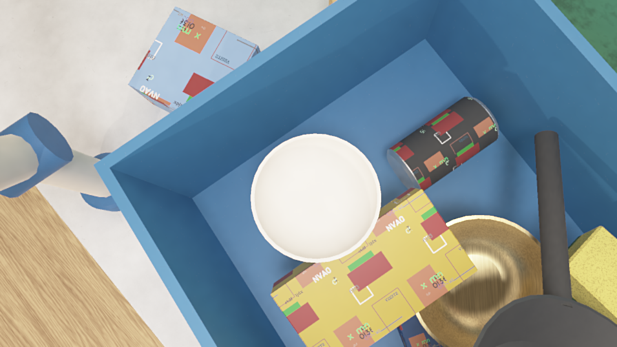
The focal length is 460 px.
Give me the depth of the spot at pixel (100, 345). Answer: Estimated at 120.4 cm.
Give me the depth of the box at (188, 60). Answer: Estimated at 55.8 cm.
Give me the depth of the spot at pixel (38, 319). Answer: Estimated at 122.9 cm.
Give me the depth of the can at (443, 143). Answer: Estimated at 52.5 cm.
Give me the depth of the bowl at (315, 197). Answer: Estimated at 43.7 cm.
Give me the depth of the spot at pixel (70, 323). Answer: Estimated at 122.0 cm.
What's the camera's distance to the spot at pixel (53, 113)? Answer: Estimated at 64.4 cm.
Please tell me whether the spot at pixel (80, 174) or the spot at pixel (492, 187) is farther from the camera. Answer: The spot at pixel (492, 187) is further.
